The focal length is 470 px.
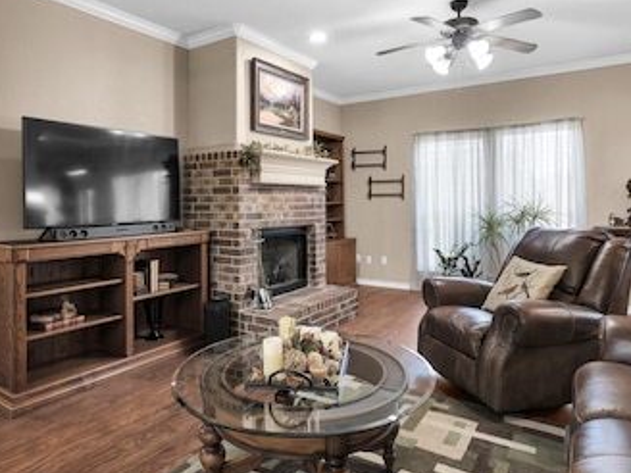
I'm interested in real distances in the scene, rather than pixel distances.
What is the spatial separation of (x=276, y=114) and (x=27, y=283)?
8.02 feet

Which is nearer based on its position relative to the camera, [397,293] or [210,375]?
[210,375]

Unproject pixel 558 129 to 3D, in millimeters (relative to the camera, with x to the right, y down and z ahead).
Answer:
(2605, -1176, 5109)

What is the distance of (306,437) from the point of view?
1530 millimetres

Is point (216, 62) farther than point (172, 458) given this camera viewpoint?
Yes

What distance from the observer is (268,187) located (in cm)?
411

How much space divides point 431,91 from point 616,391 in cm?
468

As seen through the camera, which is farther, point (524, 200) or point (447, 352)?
point (524, 200)

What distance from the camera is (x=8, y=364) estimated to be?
2650 mm

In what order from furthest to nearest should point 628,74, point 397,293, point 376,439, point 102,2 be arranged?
point 397,293, point 628,74, point 102,2, point 376,439

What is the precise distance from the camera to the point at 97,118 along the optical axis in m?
3.29

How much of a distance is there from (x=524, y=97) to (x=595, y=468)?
4.79 m

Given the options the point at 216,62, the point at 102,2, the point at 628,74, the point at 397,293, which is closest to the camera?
the point at 102,2

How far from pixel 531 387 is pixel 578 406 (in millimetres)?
763

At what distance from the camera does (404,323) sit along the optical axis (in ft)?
14.5

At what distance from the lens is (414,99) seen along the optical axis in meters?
5.93

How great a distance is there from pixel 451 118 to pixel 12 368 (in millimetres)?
5074

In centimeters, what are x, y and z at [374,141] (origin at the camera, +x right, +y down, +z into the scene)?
(77, -131, 628)

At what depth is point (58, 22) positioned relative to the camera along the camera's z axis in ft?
9.85

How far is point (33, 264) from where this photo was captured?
2948 mm

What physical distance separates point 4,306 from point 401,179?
4.68 meters

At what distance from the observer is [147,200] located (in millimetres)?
3490

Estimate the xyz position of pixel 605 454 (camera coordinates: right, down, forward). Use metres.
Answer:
(0.79, 0.59, 1.38)
